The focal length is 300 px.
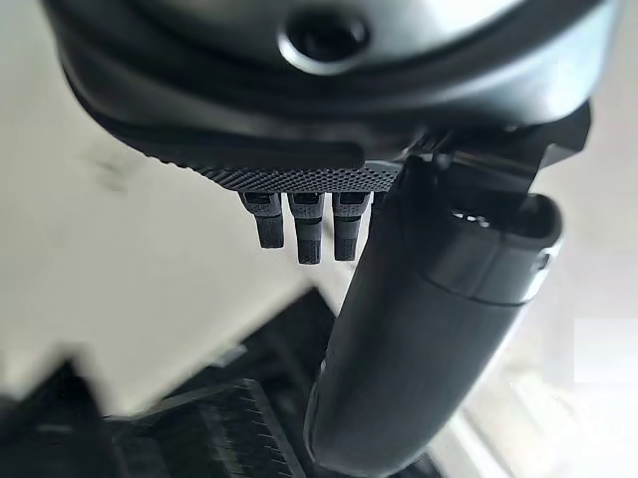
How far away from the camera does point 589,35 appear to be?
1.51 inches

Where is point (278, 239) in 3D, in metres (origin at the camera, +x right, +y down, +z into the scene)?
(-0.031, -0.006, 0.169)

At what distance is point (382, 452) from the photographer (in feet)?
0.292

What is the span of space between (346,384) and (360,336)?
0.056 ft

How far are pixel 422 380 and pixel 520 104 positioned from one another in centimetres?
6.1

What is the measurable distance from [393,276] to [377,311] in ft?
0.034

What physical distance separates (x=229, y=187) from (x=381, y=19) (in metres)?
0.064

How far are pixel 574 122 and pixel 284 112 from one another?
0.160 ft

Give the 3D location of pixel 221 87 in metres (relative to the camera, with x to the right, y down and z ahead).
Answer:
(-0.017, -0.025, 0.047)

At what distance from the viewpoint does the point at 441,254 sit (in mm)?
58

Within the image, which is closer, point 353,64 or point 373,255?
point 353,64

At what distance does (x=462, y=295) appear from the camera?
0.060m

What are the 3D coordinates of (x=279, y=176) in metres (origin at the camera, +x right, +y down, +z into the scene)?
(-0.015, -0.020, 0.081)

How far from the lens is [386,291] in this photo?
2.67 inches

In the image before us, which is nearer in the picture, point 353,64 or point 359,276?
point 353,64

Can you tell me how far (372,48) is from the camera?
4.2 cm

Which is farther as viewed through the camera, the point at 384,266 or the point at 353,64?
the point at 384,266

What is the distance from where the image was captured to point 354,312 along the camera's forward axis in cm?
7.7

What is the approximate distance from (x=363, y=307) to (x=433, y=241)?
0.083 ft

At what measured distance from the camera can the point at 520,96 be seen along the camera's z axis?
0.045 meters

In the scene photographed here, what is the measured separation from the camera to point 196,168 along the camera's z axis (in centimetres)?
6.8
